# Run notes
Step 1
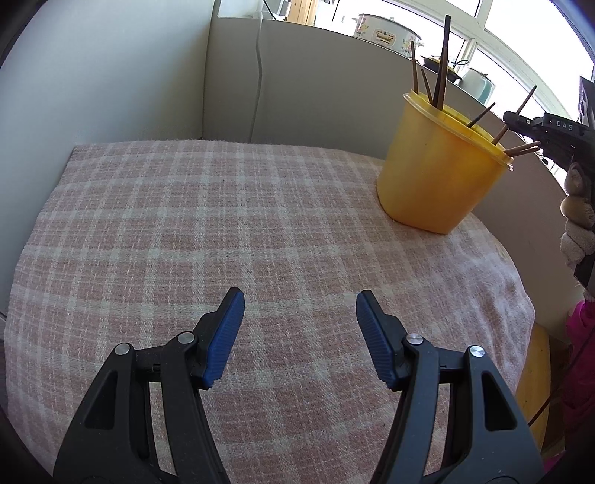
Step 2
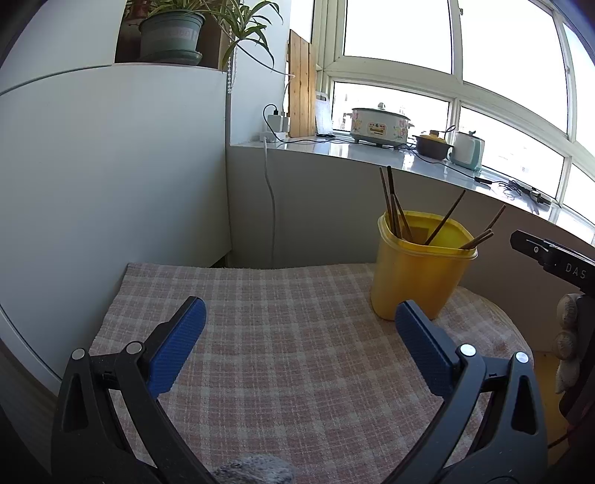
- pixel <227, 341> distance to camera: 0.27 metres
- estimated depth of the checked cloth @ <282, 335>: 0.29 metres
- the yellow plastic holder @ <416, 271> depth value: 0.26 metres
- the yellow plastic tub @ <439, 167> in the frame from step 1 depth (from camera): 0.19 metres
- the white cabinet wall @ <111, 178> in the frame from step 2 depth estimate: 0.28 metres
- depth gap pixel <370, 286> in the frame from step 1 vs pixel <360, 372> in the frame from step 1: 0.05 metres
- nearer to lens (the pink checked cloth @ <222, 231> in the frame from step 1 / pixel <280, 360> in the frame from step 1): Pixel <280, 360> in the frame from step 1
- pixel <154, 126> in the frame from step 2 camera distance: 0.33 metres
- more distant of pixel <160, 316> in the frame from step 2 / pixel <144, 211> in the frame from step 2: Pixel <144, 211> in the frame from step 2
